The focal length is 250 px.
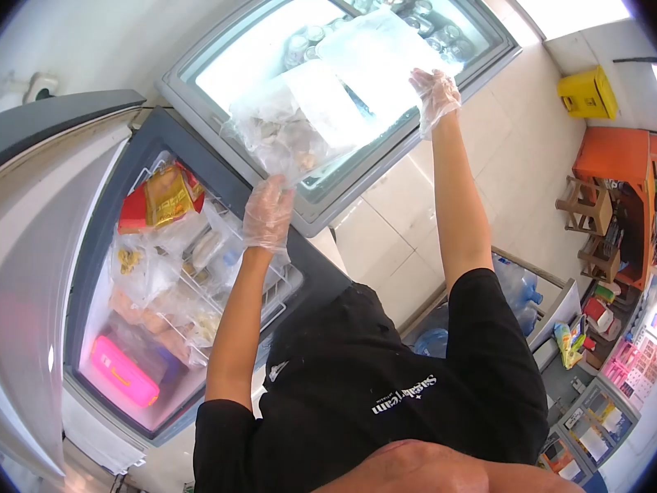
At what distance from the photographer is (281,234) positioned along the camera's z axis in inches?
16.61

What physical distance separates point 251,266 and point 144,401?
4.196 ft

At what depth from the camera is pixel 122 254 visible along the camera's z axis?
1.809ft

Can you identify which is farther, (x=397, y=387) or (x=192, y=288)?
(x=192, y=288)

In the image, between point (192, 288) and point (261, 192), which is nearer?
point (261, 192)

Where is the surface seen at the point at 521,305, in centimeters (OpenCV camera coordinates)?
(107.9, 31.8, 107.1)

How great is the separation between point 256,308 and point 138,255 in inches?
17.71

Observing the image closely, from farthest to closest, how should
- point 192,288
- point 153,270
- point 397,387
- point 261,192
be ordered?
1. point 192,288
2. point 153,270
3. point 261,192
4. point 397,387

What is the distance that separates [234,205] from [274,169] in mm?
202

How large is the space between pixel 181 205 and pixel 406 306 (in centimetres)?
141.0

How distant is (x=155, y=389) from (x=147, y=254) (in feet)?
3.038

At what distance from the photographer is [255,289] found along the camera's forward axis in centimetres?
39.5

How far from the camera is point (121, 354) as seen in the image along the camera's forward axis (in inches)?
35.50

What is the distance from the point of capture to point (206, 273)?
78.4 centimetres

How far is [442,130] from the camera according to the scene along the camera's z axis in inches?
14.63

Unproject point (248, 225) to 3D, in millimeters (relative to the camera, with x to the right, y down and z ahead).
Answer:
(-137, -36, 419)

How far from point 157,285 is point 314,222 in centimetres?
48.9

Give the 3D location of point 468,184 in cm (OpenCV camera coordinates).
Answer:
(21.8, -9.6, 34.0)

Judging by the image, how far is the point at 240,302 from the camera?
0.375 meters

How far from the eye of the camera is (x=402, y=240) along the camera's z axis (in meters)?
1.454

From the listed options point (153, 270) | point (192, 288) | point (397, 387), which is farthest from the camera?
point (192, 288)

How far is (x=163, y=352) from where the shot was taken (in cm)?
106.2
